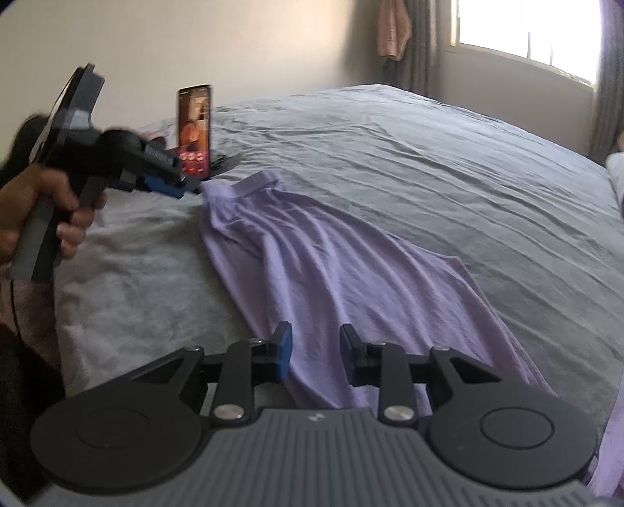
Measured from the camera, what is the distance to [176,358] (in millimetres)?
76

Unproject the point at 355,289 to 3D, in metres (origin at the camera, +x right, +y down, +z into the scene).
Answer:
(0.032, 0.023, 0.220)

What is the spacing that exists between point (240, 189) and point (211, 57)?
5.125 feet

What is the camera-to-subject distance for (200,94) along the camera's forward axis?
0.365m

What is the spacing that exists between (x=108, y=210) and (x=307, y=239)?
0.299 m

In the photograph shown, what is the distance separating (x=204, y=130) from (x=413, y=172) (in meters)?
0.332

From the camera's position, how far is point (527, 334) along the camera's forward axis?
7.15 inches

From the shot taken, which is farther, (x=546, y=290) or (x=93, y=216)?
(x=546, y=290)

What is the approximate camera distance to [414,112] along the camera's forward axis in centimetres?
90.7

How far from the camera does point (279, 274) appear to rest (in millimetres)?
221

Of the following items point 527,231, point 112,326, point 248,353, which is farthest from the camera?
point 527,231

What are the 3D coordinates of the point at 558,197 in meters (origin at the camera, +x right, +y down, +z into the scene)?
(0.471, -0.119, 0.403)

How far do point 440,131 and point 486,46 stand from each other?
1.939 metres

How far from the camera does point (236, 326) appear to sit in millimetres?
195

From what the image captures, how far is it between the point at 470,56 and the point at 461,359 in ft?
8.519

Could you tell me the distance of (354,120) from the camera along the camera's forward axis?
2.368 ft

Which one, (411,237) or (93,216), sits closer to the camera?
(93,216)

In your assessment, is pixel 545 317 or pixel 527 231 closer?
pixel 545 317

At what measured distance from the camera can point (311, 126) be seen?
25.35 inches

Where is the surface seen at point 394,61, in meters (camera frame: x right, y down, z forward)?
(0.680, -1.681, 1.994)

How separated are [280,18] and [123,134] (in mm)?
1949

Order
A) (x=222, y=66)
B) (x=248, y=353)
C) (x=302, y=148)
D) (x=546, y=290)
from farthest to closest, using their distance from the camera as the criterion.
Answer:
(x=222, y=66), (x=302, y=148), (x=546, y=290), (x=248, y=353)

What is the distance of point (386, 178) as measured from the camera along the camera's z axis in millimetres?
403
